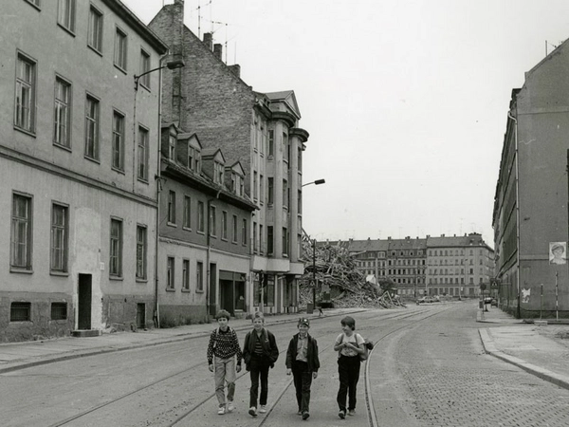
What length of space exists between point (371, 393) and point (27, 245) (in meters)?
13.7

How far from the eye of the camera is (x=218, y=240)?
40625 mm

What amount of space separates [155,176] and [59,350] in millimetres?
13750

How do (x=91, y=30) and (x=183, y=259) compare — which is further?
(x=183, y=259)

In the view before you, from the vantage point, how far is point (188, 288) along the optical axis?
35.7 metres

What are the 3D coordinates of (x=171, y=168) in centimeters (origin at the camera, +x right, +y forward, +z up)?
(-508, 3300, 202)

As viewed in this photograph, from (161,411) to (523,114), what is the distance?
35.8 m

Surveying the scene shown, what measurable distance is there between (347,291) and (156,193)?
49016 mm

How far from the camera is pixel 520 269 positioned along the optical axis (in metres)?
40.4

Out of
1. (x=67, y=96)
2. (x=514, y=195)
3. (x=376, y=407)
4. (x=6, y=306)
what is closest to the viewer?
(x=376, y=407)

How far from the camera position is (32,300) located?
865 inches

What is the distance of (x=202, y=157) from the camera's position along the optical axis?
4088 cm

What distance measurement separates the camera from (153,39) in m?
31.8

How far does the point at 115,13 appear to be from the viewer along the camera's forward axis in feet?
92.5

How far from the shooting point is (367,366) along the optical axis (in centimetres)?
1631

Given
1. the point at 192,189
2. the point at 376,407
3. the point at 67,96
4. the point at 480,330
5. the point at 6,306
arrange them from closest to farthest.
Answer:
the point at 376,407
the point at 6,306
the point at 67,96
the point at 480,330
the point at 192,189

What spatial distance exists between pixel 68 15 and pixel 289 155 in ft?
98.6

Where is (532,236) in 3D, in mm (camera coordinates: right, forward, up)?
(13693, 40625, -1283)

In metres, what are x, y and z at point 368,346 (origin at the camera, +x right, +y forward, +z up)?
(1.13, 9.88, -1.79)

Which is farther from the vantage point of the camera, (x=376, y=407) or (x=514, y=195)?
(x=514, y=195)

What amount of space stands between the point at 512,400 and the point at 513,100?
34.0 metres

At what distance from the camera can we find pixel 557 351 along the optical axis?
20297 millimetres
